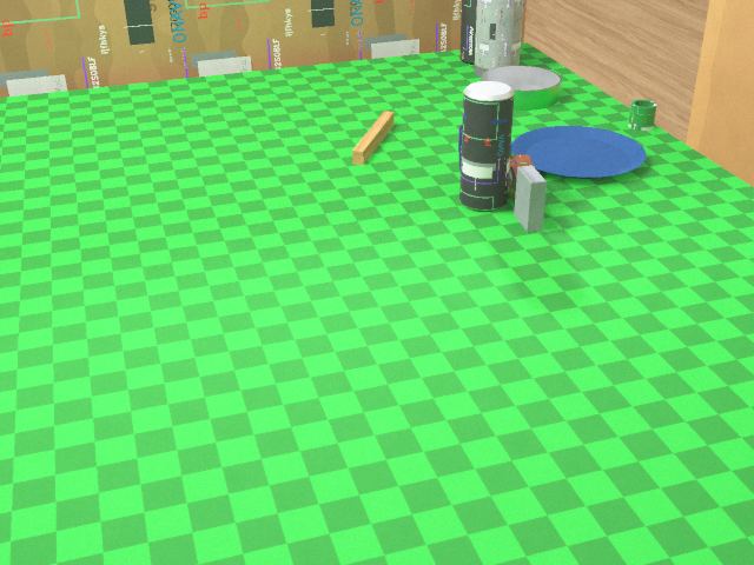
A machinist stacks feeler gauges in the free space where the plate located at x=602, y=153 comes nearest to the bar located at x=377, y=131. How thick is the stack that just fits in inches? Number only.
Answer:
7
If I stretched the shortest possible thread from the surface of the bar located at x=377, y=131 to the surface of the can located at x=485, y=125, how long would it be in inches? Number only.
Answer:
6
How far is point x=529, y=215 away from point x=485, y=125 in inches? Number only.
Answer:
4
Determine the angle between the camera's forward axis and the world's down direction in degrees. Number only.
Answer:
59
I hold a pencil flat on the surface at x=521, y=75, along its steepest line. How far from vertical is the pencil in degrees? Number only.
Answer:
4
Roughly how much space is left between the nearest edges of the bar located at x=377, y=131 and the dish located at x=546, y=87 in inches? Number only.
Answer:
6
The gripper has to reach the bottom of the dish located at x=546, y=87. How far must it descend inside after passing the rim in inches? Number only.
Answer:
1
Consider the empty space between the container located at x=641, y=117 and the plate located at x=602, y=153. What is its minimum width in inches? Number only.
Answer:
2
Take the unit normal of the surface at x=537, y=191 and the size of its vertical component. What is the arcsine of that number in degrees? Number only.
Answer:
0
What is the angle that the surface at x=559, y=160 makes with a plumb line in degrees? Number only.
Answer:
90
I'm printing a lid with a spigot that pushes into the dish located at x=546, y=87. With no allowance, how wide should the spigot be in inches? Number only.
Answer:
4
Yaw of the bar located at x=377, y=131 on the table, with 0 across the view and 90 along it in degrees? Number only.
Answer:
74
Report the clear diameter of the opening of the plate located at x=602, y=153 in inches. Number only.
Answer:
6
